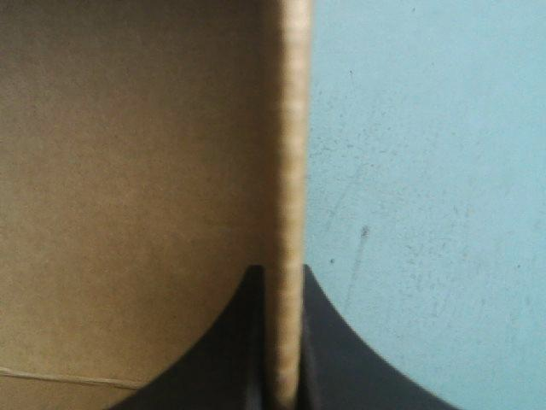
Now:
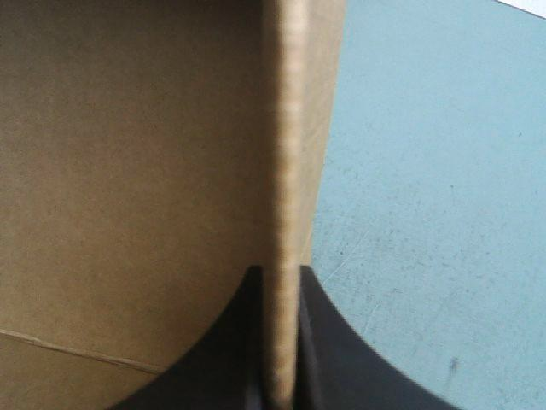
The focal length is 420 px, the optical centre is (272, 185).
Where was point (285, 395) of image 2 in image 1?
moved
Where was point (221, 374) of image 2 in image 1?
on the gripper
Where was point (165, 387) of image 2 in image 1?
on the gripper
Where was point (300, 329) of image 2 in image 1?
on the gripper
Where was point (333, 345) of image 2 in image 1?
on the gripper
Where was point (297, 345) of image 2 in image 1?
on the gripper
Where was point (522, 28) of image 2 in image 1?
out of view
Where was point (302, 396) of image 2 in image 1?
on the gripper
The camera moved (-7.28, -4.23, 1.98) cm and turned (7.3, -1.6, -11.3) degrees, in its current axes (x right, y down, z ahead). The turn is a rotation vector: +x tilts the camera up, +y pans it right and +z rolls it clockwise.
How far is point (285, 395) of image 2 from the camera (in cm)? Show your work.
Same point in image 1: it moved, so can't triangulate
Estimated depth: about 8.1 cm
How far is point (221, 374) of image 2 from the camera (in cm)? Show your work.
Same point in image 1: it moves with the camera, so can't triangulate
Estimated depth: about 6.9 cm
